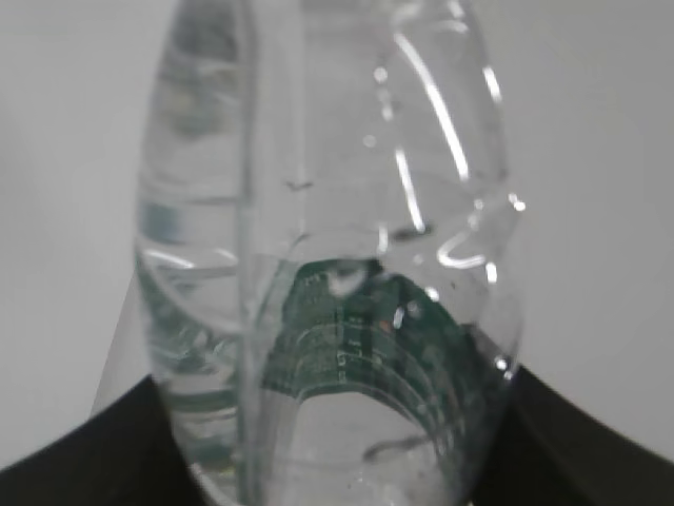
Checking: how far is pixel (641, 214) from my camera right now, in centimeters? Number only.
21.5

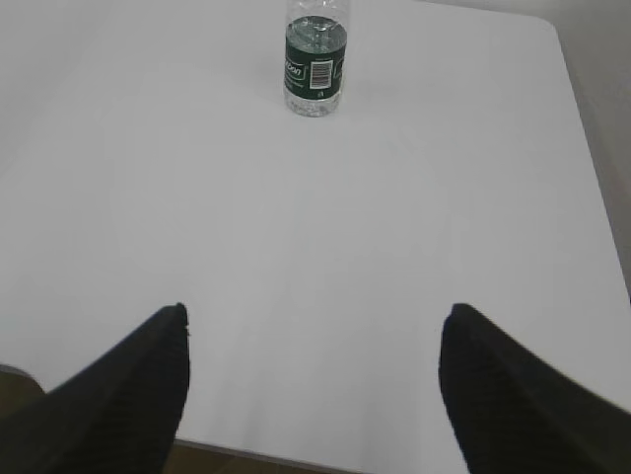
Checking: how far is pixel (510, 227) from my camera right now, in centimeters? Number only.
43.0

